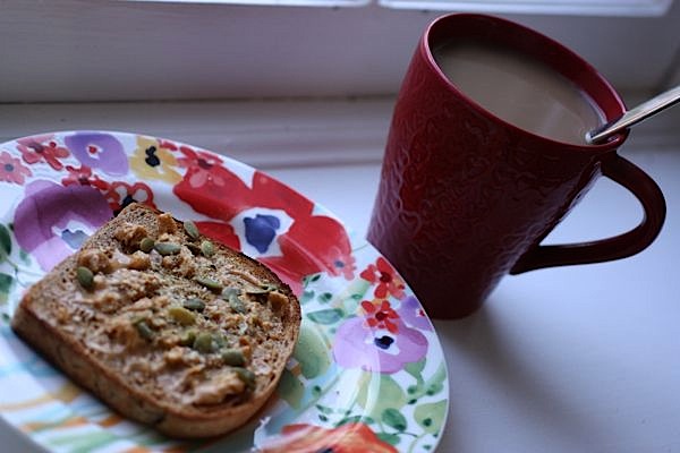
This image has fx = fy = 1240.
Query: Of the seeded bread at (163, 324) and the mug rim at (549, 44), which has the smaller depth? Reply in plain English.
Result: The closer one is the seeded bread.
Query: Of the milky coffee at (519, 91) and point (337, 103), which has the smaller depth? Reply in plain English.
Result: The closer one is the milky coffee at (519, 91).
Query: Of point (304, 220) and point (49, 308), which has the smaller depth? Reply in plain English.
Result: The closer one is point (49, 308).
Query: The red mug at (491, 177) is less than 72 cm from camera, true?
Result: Yes
Query: Give me the depth of point (634, 376). Reply in plain English.
Result: 54.7 cm, roughly.
Query: What's the length of the vector from the mug rim at (549, 44) to the milky coffee at (519, 91)? Reply in plain English.
Result: Around 2.5 cm, point to point.
